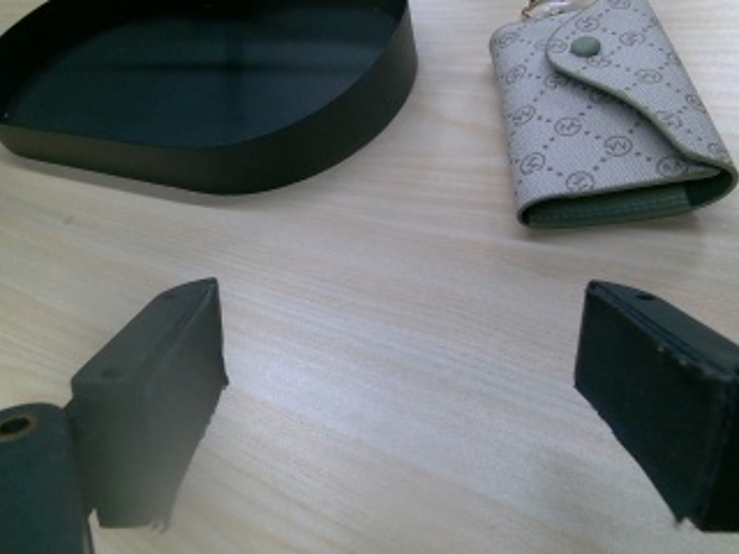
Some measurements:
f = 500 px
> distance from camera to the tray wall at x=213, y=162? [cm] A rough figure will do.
21 cm.
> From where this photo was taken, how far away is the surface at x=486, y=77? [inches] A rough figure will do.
9 in.
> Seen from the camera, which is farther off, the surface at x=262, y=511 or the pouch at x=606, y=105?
The pouch at x=606, y=105.
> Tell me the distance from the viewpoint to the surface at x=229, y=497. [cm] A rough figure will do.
15 cm.
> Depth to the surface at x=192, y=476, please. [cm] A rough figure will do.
16 cm.
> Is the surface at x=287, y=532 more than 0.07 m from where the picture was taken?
Yes.
